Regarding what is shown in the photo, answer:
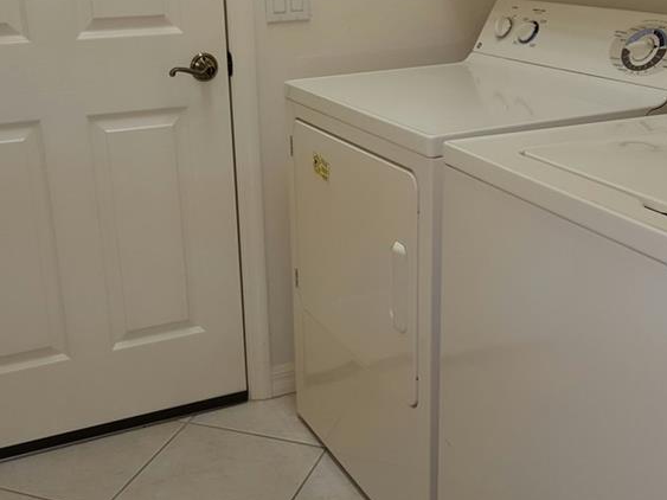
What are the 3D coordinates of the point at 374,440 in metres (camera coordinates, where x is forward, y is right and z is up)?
(1.87, 0.09, -0.41)

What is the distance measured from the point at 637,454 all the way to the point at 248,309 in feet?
4.54

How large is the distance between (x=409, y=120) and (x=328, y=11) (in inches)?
28.8

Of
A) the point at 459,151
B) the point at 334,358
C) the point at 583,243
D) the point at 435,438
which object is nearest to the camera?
the point at 583,243

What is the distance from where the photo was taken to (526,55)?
2043mm

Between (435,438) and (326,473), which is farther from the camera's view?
(326,473)

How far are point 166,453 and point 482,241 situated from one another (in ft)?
3.95

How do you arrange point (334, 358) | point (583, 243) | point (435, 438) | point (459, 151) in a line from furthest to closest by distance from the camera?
point (334, 358)
point (435, 438)
point (459, 151)
point (583, 243)

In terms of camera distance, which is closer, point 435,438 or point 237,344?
point 435,438

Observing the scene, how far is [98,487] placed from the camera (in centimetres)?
206

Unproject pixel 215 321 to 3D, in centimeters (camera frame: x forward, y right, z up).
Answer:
(230, -32, -19)

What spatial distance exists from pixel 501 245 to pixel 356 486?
97 cm

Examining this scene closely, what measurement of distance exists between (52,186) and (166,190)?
0.27 metres

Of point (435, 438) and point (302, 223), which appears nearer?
point (435, 438)

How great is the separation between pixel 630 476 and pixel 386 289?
655 mm

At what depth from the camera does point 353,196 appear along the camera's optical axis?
1.73 m

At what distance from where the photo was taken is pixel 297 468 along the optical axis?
2.12 meters

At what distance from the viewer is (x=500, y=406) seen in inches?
53.9

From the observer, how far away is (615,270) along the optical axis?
1.07 metres

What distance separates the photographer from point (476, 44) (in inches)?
87.9

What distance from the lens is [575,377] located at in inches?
46.2

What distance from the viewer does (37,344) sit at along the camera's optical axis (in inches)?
83.5

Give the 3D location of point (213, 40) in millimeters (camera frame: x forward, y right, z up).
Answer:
(2051, -292, 510)
